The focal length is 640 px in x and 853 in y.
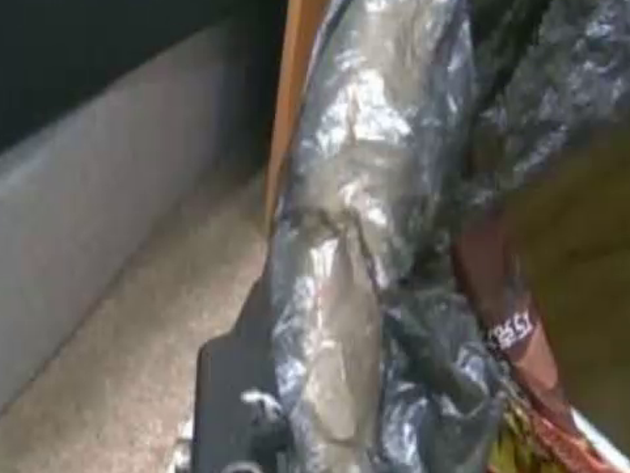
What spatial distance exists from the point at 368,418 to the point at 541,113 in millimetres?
77

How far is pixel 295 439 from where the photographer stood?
11.4 cm

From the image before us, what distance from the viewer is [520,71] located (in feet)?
0.53

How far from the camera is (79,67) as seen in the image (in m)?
0.39

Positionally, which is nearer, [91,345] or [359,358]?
[359,358]

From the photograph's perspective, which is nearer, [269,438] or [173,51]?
[269,438]

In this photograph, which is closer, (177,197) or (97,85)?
(97,85)

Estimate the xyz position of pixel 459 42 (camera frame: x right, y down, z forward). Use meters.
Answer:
(0.027, -0.028, 0.133)

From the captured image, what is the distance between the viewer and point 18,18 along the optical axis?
0.34 meters

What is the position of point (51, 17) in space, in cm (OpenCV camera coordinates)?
(-15.2, -9.5, 36.1)

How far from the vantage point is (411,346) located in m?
0.12

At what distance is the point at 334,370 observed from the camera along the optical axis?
0.12 m

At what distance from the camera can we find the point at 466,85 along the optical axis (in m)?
0.13

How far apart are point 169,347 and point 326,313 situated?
378mm

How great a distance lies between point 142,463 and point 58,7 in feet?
0.72

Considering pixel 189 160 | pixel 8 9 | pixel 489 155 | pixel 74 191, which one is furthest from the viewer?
pixel 189 160

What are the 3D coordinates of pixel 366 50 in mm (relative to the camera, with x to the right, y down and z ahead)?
(10, -28, 137)

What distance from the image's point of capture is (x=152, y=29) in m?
0.44

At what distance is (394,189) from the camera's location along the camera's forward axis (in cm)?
12.8

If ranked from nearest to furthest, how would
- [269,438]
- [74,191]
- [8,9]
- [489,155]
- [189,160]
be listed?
[269,438] → [489,155] → [8,9] → [74,191] → [189,160]

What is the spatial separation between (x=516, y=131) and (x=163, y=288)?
1.298 ft

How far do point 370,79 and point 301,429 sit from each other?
55 millimetres

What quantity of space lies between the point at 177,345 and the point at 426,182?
38.3cm
